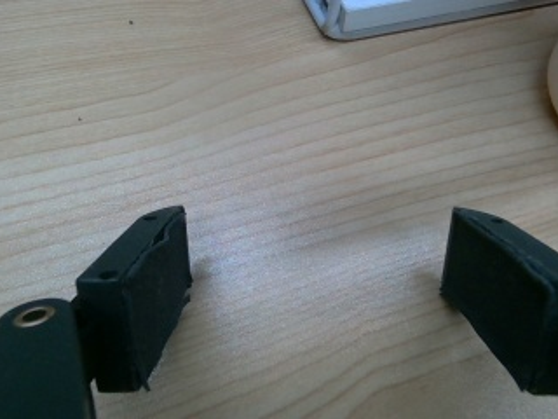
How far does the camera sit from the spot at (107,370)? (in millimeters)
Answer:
66 mm.
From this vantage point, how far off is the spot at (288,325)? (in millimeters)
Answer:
100 mm.
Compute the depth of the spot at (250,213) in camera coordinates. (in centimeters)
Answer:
12 cm.
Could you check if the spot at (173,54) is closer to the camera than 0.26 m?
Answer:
Yes.
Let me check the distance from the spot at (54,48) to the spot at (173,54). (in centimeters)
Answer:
5 cm.
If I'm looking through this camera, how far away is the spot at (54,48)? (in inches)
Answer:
6 in.
